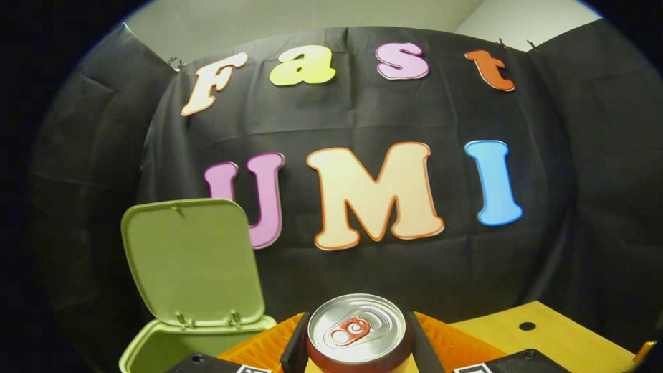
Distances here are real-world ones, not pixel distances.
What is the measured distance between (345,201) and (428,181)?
0.239 metres

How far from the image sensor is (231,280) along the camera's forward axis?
26.1cm

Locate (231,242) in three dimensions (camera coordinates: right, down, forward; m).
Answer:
(-0.130, 0.077, 0.265)

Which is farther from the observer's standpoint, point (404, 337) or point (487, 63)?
point (487, 63)

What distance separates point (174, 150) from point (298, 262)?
66.6cm

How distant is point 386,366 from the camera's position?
82mm

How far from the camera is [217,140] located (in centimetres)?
69.2

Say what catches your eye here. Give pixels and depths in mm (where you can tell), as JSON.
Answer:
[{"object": "green bin", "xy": [191, 342]}, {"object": "red pop can", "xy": [357, 347], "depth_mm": 90}]

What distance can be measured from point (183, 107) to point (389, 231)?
0.944m

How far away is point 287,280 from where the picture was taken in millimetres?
624

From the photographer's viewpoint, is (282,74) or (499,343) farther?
(282,74)

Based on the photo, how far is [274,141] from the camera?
0.661m

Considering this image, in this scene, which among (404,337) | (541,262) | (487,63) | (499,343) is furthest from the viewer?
(487,63)

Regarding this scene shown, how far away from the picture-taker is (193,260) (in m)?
0.247

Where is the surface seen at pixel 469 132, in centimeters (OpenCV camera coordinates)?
(40.9, -20.2, 59.2)

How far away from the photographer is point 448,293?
54.2 cm

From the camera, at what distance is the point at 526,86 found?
575mm

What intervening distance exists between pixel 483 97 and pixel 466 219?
0.489 metres
